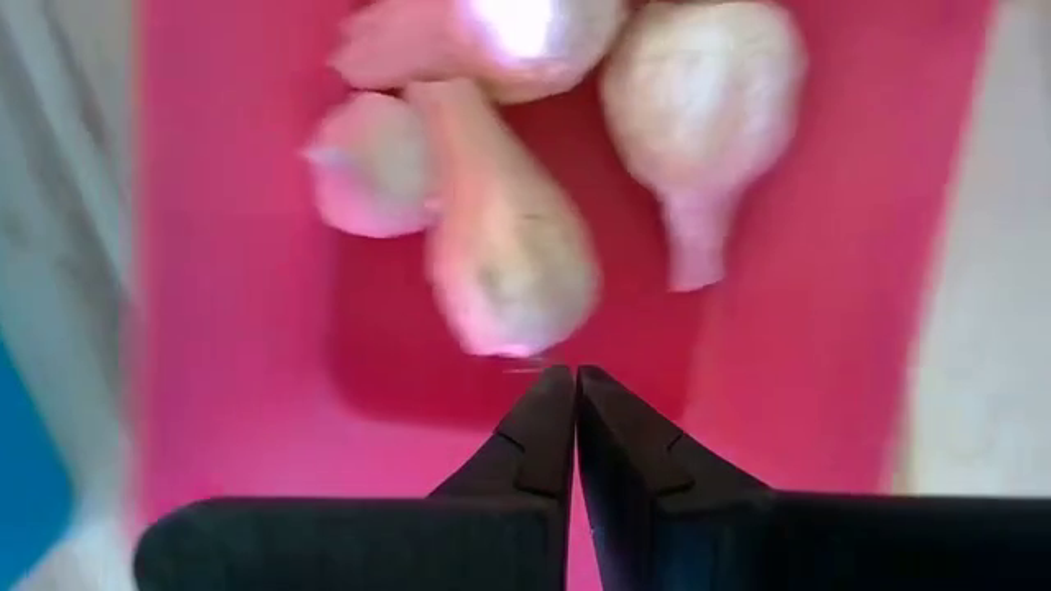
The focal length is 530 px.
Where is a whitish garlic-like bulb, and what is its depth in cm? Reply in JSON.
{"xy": [370, 148], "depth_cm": 12.1}
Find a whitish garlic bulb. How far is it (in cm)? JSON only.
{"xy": [706, 68], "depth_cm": 11.5}
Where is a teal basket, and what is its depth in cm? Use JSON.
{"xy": [35, 481], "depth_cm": 14.5}
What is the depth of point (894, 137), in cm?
14.4
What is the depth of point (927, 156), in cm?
14.6
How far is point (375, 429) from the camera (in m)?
0.153
